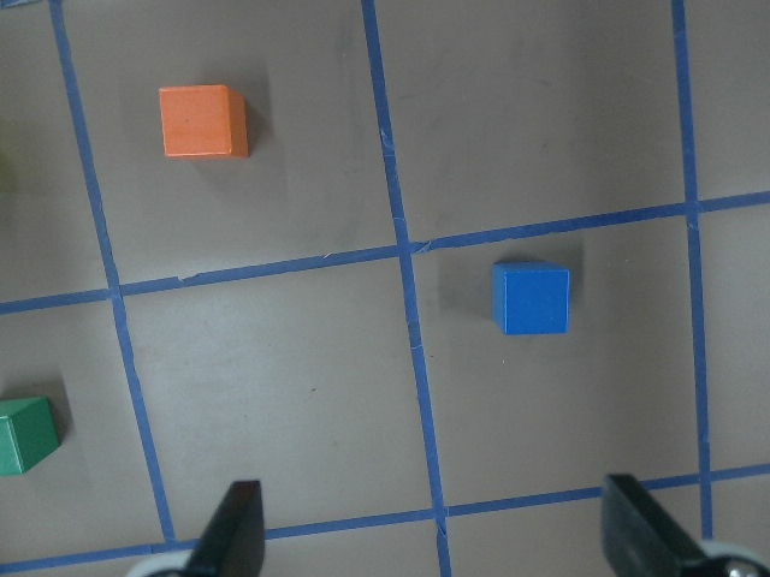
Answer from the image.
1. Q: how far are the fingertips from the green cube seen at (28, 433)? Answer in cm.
Roughly 43.2 cm.
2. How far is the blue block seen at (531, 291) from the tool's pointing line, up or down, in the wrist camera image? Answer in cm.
Offset is 2.7 cm up.
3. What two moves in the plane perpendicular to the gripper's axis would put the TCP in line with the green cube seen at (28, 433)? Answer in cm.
You'd move 30.8 cm left and 9.4 cm down.
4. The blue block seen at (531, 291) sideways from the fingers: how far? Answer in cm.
Looks like 9.4 cm right.
